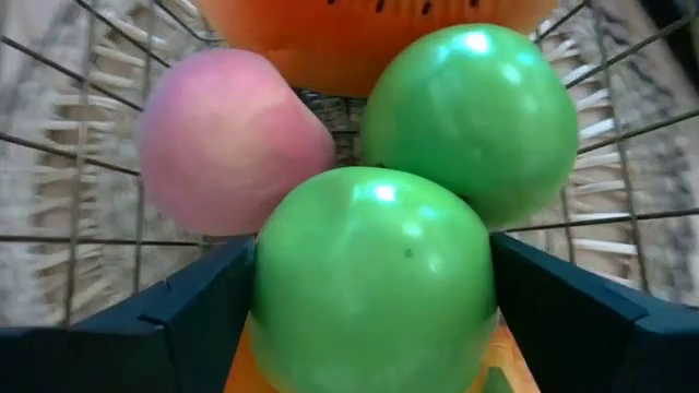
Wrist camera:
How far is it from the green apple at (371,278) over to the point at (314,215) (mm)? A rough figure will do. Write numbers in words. twenty-three millimetres
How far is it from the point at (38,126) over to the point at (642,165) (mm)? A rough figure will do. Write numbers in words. three hundred thirty-seven millimetres
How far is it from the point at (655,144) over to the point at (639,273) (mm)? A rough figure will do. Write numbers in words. seventy-one millimetres
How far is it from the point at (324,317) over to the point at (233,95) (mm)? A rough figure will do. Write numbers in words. eighty millimetres
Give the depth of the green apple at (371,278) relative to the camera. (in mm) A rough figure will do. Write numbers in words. eighty-four millimetres
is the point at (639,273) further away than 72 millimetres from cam yes
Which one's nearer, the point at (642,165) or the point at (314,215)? the point at (314,215)
